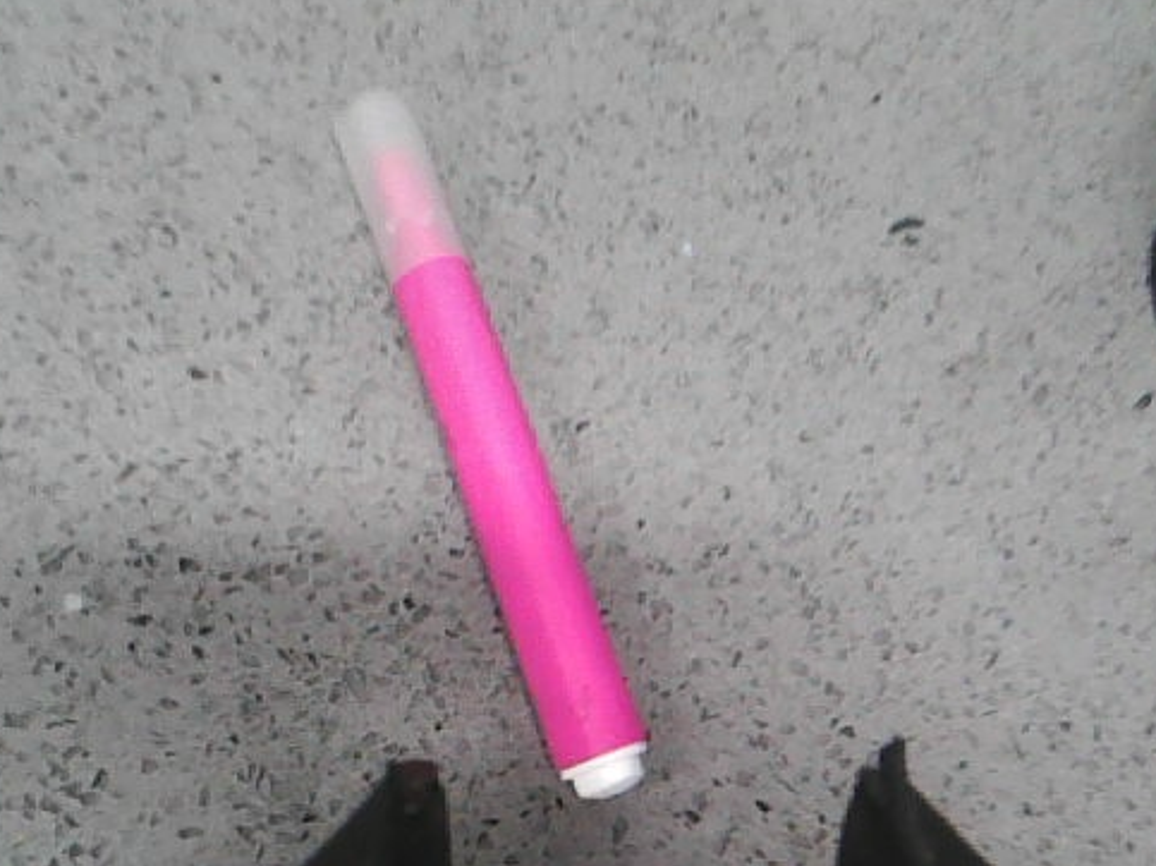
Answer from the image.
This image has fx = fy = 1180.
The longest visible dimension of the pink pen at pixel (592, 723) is 13.5 cm.
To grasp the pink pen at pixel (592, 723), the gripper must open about 1.5 cm.
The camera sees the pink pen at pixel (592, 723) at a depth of 19.3 cm.
